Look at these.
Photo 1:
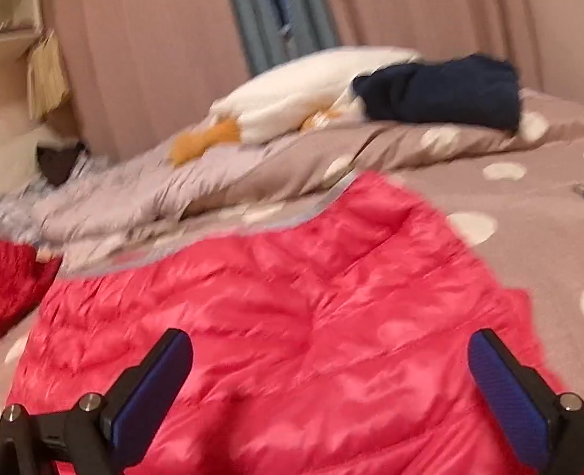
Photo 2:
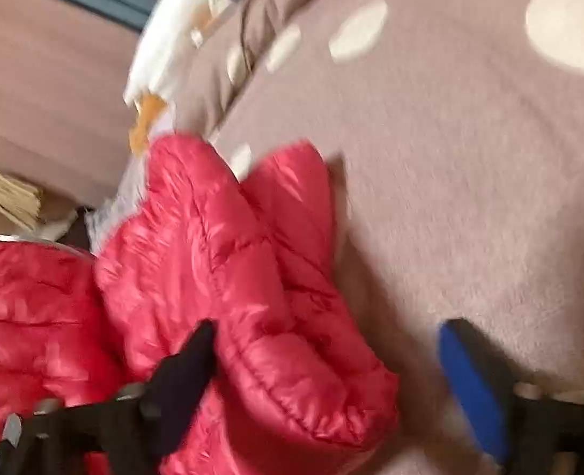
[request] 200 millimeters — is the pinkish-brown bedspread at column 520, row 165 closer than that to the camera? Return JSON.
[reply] {"value": true}
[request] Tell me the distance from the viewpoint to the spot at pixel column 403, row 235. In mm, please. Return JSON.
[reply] {"value_mm": 154}
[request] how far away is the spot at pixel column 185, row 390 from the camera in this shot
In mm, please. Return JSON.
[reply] {"value_mm": 85}
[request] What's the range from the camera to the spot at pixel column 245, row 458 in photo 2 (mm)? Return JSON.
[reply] {"value_mm": 90}
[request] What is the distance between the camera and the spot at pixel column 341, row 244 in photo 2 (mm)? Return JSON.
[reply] {"value_mm": 190}
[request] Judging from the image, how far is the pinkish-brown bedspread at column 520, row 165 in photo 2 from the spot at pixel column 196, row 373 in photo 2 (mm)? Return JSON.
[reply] {"value_mm": 144}
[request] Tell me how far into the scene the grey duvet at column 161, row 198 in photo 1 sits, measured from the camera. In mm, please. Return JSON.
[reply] {"value_mm": 647}
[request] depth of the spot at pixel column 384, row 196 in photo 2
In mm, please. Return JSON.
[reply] {"value_mm": 173}
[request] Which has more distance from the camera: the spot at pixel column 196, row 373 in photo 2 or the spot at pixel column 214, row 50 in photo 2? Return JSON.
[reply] {"value": "spot at pixel column 214, row 50 in photo 2"}
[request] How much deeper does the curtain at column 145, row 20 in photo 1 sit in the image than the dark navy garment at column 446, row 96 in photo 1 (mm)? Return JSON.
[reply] {"value_mm": 691}
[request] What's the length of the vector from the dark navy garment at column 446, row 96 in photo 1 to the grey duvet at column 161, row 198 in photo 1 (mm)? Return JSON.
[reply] {"value_mm": 583}
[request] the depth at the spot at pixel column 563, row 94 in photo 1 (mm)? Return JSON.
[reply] {"value_mm": 914}
